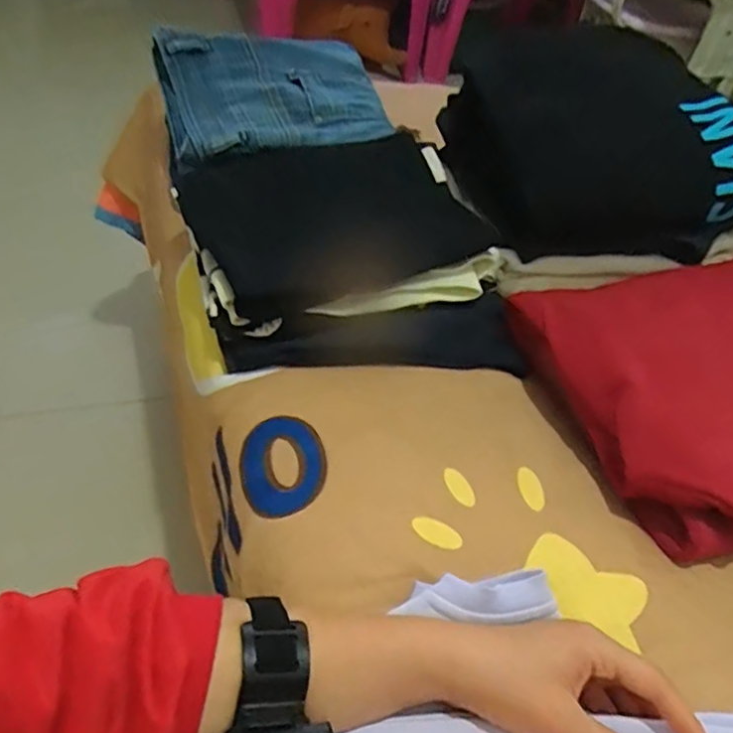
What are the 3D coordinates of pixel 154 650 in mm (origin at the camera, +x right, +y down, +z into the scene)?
(-99, 133, 291)

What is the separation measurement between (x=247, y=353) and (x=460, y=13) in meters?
1.71

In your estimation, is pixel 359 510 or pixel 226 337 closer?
pixel 359 510

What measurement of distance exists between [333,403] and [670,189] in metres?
0.39

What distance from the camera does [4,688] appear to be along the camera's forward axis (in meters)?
0.25

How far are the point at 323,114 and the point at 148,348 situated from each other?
0.56m

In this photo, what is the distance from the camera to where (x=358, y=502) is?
0.46 m

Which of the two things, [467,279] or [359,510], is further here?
[467,279]

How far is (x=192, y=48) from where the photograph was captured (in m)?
0.73

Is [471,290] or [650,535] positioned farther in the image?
[471,290]

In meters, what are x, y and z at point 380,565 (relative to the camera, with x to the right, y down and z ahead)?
(0.010, 0.137, 0.426)

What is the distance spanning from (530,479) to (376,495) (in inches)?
4.81

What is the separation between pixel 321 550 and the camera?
0.43m

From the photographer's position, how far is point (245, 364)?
53.2cm

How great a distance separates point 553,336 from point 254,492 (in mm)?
270

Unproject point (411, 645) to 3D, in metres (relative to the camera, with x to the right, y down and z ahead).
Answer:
(0.025, 0.157, 0.348)

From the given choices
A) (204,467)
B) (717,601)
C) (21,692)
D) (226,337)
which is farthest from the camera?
(204,467)

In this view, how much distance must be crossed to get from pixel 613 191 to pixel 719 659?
0.54 meters

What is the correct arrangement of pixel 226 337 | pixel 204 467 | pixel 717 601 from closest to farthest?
pixel 717 601, pixel 226 337, pixel 204 467

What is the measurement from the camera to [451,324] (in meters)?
0.57

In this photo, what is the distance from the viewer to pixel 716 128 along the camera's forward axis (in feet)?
1.93

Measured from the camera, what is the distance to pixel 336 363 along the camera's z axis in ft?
1.78

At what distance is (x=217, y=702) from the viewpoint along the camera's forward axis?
313 millimetres
